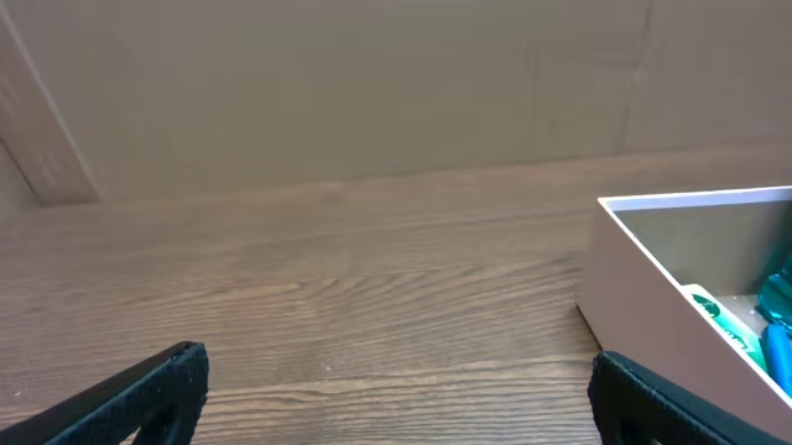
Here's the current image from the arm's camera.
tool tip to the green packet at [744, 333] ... 11.8in
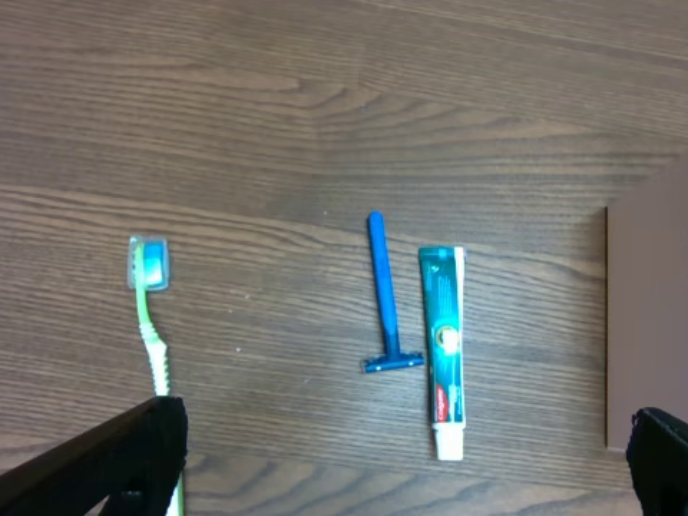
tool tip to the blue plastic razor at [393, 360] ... 8.6in
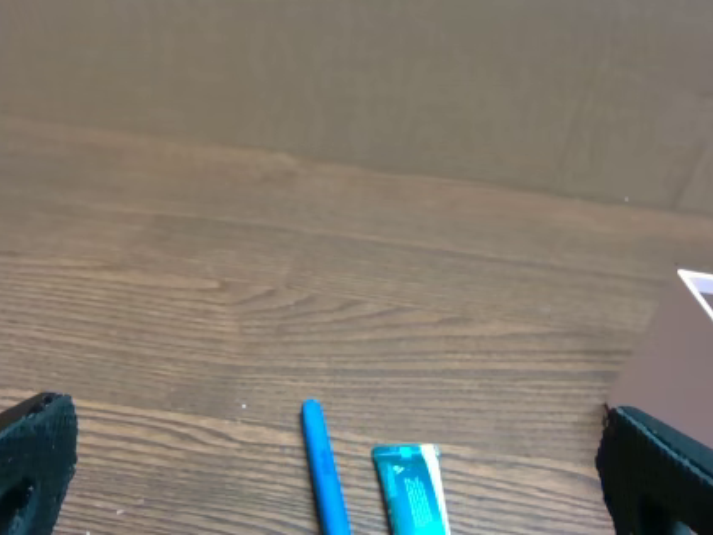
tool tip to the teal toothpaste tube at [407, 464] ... 8.0in
